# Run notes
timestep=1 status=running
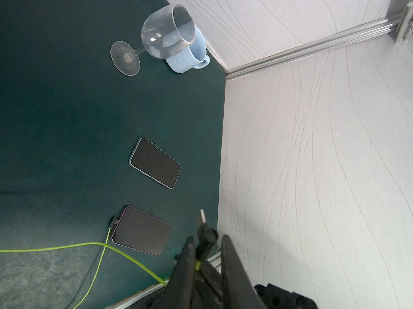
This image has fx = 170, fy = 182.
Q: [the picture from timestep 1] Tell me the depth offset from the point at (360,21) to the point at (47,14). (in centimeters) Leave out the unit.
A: -27.1
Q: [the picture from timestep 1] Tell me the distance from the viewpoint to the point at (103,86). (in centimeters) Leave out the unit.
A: 34.8
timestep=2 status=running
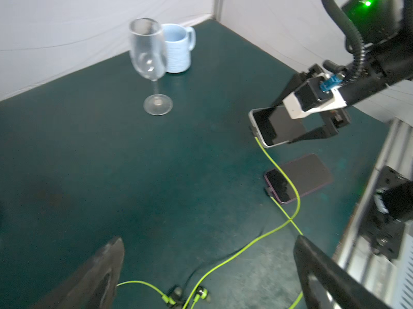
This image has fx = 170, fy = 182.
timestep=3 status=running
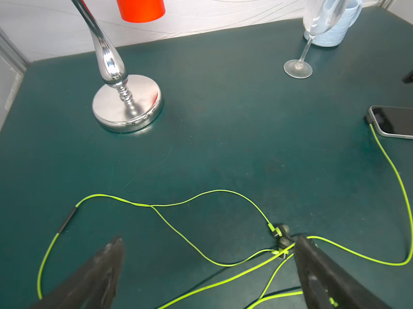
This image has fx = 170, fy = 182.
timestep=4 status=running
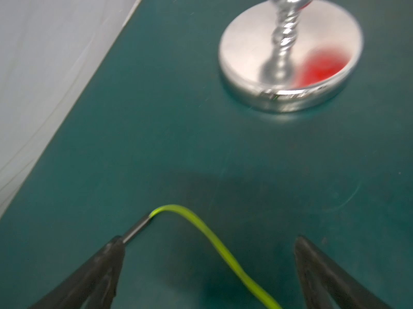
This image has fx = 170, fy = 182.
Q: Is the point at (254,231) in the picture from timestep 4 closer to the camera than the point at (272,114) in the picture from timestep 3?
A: Yep.
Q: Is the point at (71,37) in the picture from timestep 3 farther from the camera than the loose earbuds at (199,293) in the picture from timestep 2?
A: Yep.
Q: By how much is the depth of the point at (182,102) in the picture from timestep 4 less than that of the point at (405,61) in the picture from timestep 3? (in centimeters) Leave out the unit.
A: 22.1
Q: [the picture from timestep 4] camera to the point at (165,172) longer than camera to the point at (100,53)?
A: Nope.
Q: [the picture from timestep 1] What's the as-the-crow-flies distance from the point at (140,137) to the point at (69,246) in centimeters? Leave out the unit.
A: 23.0
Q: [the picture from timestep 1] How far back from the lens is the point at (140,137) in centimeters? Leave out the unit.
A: 41.5
